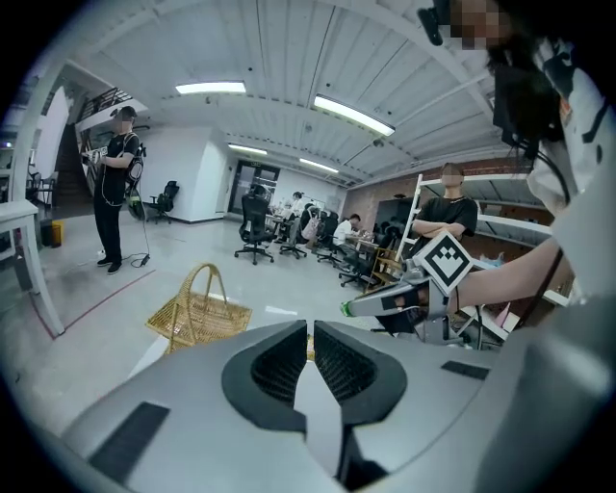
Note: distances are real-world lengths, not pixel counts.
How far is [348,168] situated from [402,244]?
3457 mm

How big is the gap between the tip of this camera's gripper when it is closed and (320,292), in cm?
186.9

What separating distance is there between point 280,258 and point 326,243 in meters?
1.10

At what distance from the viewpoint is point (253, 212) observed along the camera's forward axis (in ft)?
6.62

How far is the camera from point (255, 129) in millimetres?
3033

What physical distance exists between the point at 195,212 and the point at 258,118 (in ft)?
9.47

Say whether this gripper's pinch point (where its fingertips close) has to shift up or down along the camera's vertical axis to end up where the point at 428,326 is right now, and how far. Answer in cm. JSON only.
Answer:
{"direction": "down", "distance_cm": 5.4}

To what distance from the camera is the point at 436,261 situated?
6.07 inches

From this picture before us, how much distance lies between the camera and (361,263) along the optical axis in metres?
2.14

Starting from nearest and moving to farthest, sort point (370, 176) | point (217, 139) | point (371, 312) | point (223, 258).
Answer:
point (371, 312), point (223, 258), point (217, 139), point (370, 176)

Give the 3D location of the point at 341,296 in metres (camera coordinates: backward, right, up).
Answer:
(-1.932, 0.430, -0.641)

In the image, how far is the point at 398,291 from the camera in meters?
0.18

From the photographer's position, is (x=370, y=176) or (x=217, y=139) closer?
(x=217, y=139)

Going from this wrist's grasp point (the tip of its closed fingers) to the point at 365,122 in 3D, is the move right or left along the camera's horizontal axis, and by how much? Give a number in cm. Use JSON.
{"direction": "right", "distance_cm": 77.9}

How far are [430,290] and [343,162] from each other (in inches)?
189.18

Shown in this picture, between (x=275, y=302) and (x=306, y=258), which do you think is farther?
(x=306, y=258)

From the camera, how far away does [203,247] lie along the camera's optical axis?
2136 mm

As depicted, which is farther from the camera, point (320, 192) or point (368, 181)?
point (320, 192)

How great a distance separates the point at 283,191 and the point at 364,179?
2.71 metres

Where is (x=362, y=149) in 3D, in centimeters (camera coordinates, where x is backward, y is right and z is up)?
(-292.0, 123.2, 236.1)

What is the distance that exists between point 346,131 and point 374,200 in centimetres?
204.0

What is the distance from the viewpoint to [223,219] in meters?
4.89

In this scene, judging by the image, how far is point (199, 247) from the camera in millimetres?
2083

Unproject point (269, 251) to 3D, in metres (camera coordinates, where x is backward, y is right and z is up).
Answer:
(-2.919, -0.843, -0.043)

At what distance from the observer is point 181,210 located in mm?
3044

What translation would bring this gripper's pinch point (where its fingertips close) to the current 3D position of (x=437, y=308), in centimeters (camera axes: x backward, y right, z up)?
(-3.3, 15.5, -2.2)

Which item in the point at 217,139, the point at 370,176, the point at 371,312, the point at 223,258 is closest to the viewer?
the point at 371,312
